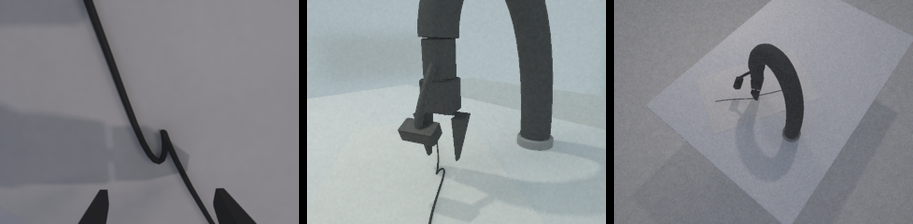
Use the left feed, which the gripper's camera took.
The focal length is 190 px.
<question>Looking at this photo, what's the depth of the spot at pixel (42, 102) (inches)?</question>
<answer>Around 4.4 inches</answer>
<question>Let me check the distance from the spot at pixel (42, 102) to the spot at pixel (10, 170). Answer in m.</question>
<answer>Around 0.060 metres</answer>
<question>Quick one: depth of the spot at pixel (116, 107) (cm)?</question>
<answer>Around 11.4 centimetres</answer>
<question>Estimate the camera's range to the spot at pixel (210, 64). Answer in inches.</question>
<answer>Around 4.1 inches</answer>
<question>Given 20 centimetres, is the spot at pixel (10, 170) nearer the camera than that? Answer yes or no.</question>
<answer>Yes</answer>
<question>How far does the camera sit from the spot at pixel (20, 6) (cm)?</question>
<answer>Around 9.1 centimetres</answer>
